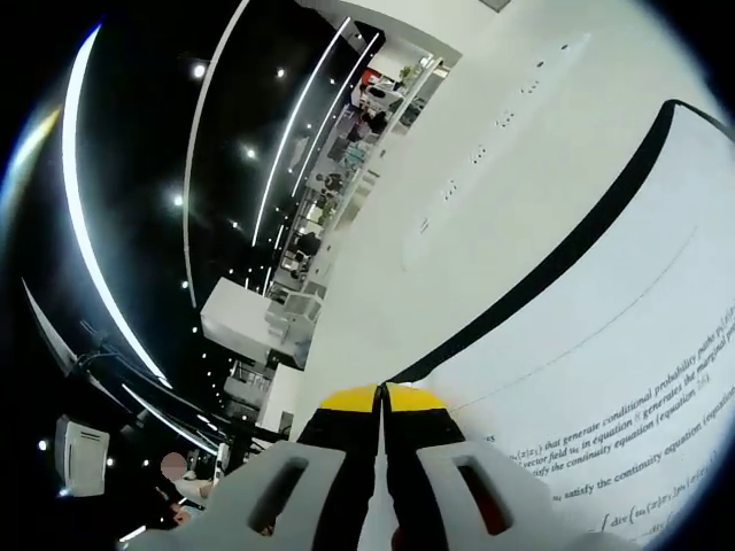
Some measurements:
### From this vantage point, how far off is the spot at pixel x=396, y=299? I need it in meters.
0.20

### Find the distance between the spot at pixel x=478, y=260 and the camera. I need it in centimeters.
12

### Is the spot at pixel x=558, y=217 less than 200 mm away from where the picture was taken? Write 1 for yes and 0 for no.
1

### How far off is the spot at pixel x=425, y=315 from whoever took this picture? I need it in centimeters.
15

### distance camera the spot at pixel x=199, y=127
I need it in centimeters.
184

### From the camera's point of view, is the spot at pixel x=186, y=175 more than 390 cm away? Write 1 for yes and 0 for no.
0

